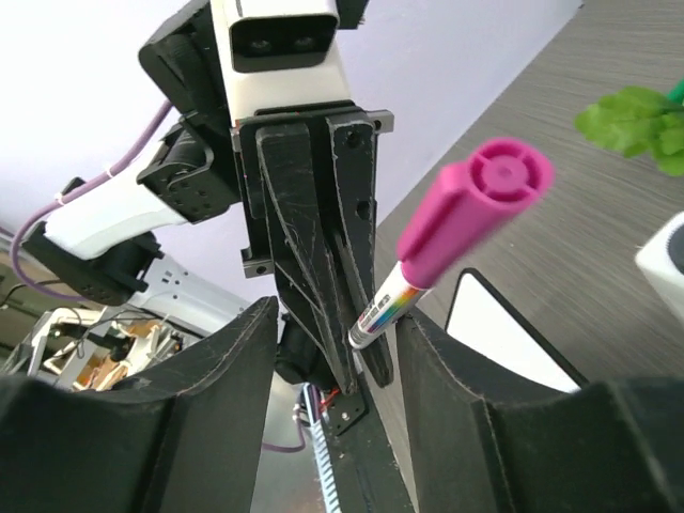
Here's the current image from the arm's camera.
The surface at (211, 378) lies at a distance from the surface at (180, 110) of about 9 inches.
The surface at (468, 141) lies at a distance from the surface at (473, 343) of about 19 inches.
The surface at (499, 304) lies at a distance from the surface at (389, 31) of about 22 inches.
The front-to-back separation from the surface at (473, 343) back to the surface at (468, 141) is 14 inches.
